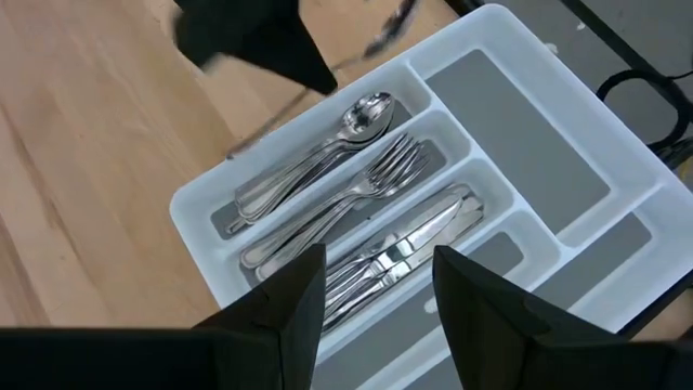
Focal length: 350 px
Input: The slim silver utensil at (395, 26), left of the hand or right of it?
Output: right
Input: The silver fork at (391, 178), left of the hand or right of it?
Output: right
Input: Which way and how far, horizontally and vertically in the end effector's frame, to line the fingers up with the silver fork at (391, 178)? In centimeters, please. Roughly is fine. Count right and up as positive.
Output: [3, -5]
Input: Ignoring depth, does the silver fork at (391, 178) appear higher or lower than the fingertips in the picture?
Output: higher
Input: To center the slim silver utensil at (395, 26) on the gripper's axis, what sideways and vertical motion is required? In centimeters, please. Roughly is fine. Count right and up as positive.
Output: [4, 10]
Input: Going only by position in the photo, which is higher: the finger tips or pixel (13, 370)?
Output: the finger tips
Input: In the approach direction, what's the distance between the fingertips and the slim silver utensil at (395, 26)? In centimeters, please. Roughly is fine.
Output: 36
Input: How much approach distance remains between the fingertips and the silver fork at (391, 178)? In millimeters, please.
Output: 226
